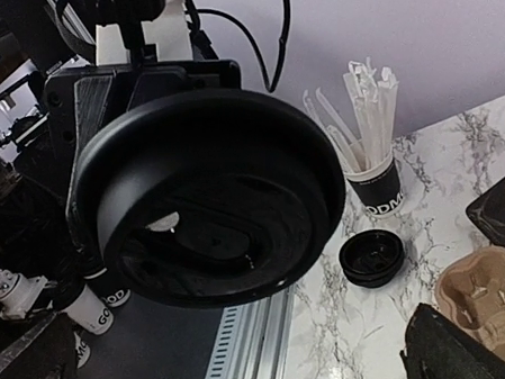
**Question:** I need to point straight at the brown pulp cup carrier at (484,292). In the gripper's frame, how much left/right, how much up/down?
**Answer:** right by 29.2 centimeters, down by 23.7 centimeters

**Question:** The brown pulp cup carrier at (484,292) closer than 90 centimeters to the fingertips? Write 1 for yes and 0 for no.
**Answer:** 1

